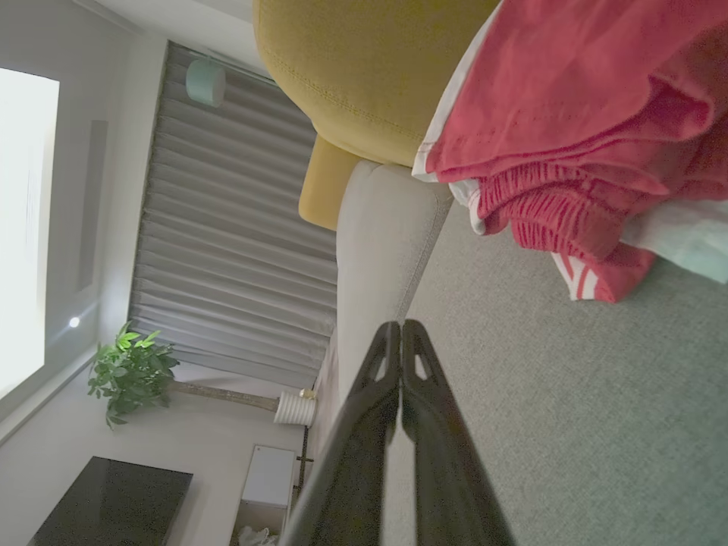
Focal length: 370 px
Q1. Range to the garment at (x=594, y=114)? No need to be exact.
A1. About 12 cm

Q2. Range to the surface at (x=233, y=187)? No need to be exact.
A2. About 383 cm

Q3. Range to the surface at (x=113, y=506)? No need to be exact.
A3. About 248 cm

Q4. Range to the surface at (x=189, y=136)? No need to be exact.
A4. About 368 cm

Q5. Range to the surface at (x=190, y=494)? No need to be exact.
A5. About 273 cm

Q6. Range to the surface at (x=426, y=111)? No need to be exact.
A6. About 51 cm

